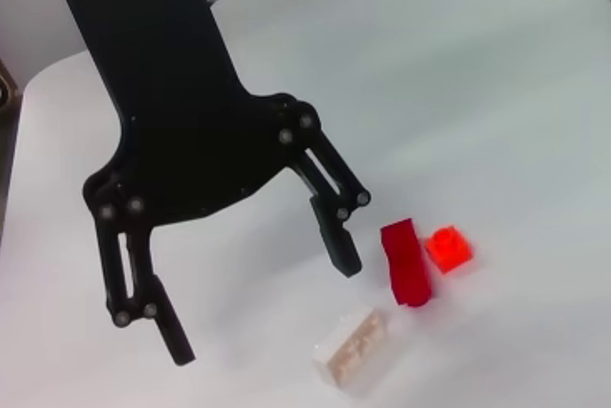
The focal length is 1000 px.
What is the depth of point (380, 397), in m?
0.394
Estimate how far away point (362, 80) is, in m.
0.583
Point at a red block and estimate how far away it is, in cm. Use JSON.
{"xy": [410, 283], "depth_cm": 42.3}
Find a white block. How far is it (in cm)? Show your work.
Location: (358, 333)
Opposite edges: (321, 374), (382, 313)
Size in the image = sqrt((382 - 321)**2 + (374 - 313)**2) = 86 px
Actual size ~ 3.5 cm
Depth = focal length * actual size / size in the image = 1000 * 3.5 / 86 = 40.7 cm
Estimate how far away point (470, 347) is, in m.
0.401
